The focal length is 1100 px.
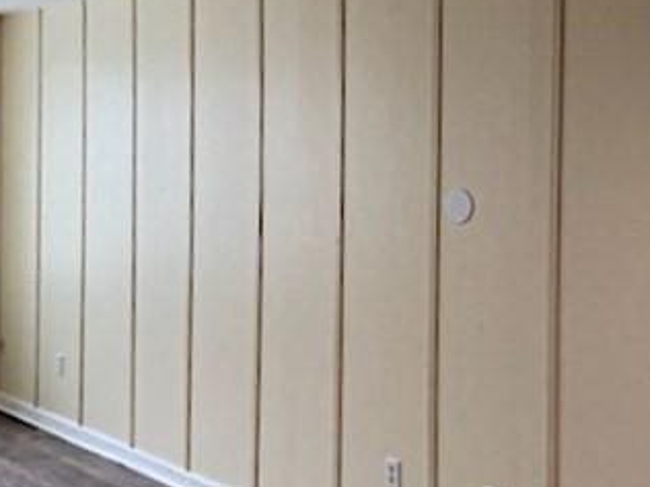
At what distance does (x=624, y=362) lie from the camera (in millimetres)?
3098

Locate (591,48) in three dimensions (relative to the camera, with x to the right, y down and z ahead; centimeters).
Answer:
(77, -57, 317)

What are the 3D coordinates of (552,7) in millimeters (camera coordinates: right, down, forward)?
(677, -704, 3279)

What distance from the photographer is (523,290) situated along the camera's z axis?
3381 mm

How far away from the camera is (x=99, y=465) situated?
5474mm

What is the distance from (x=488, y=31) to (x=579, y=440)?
4.29ft

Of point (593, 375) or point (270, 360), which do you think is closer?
point (593, 375)

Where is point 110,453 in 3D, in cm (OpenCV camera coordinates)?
(-107, 105, 559)

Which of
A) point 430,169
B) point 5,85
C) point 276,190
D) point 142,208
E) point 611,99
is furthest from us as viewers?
point 5,85

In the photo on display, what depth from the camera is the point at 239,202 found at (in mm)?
4618

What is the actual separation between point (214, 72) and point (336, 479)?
1.80 m

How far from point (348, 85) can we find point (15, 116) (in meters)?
3.08

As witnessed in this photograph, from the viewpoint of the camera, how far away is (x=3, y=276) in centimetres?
667

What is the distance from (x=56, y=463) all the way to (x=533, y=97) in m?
3.33

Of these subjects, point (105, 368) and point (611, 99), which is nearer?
point (611, 99)

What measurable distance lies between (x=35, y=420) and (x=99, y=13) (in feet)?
7.49

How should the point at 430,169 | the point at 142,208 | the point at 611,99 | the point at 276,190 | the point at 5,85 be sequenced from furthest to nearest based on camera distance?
the point at 5,85 → the point at 142,208 → the point at 276,190 → the point at 430,169 → the point at 611,99

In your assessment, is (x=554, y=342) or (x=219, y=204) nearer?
(x=554, y=342)

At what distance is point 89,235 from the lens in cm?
574

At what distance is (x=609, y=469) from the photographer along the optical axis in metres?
3.15

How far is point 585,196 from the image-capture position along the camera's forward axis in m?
3.20

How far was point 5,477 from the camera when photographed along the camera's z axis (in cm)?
536

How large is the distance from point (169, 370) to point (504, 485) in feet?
6.87
